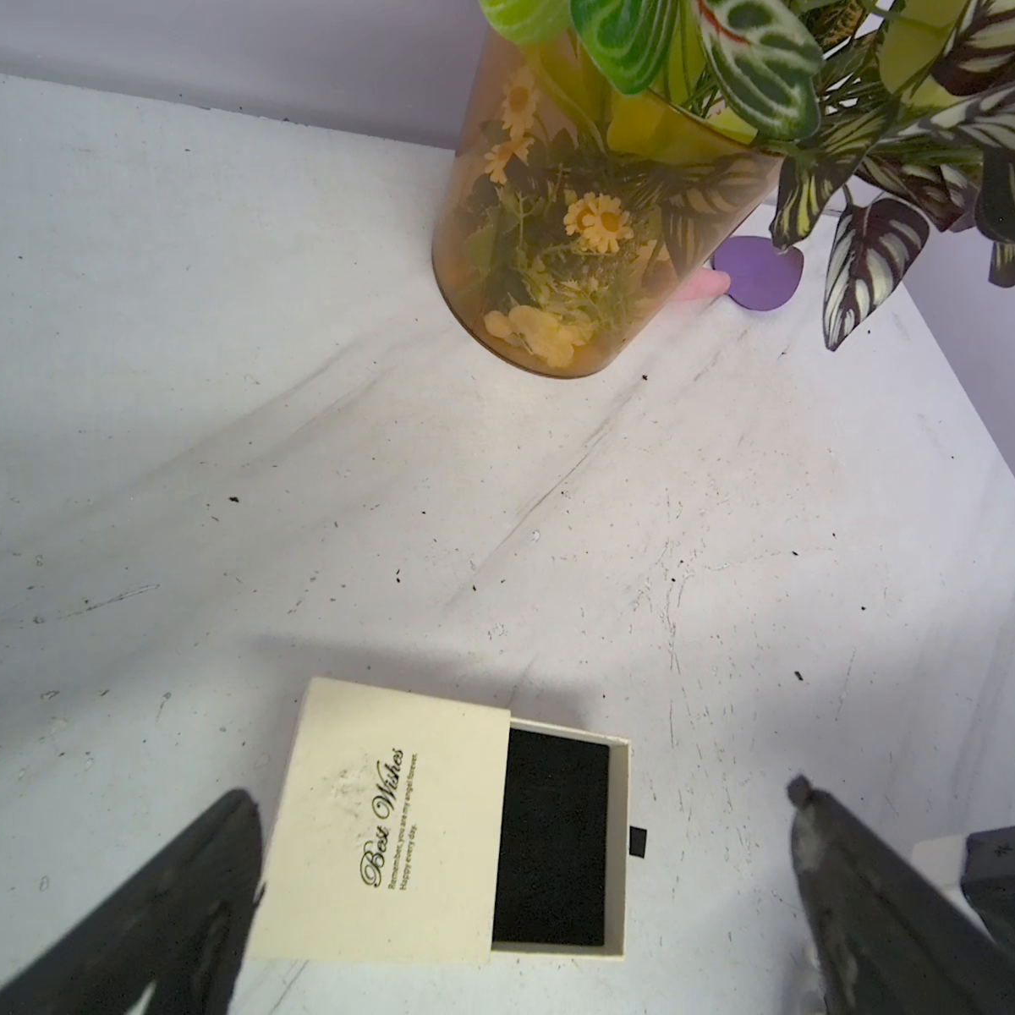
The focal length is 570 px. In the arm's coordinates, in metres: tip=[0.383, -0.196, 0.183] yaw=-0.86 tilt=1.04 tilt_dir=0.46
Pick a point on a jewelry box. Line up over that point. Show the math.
Jewelry box: pixel (386, 809)
Going straight down, the gripper lands at: (389, 836)
Error right in the picture: about -0.001 m
Error up in the picture: about 0.008 m
Picture right, in the arm's axes = (cos(yaw), sin(yaw)) = (cos(-0.86), sin(-0.86)) = (0.652, -0.758)
Picture up, in the arm's axes = (-sin(yaw), cos(yaw)) = (0.758, 0.652)
Move = error right * picture right + error up * picture up = -0.001 * (0.652, -0.758) + 0.008 * (0.758, 0.652) = (0.005, 0.006) m
New position = tip + move = (0.383, -0.196) + (0.005, 0.006) = (0.388, -0.190) m
Distance to move = sqrt(0.005^2 + 0.006^2) = 0.008 m
Lined up already (within 0.02 m)? 0.008 < 0.02, so yes
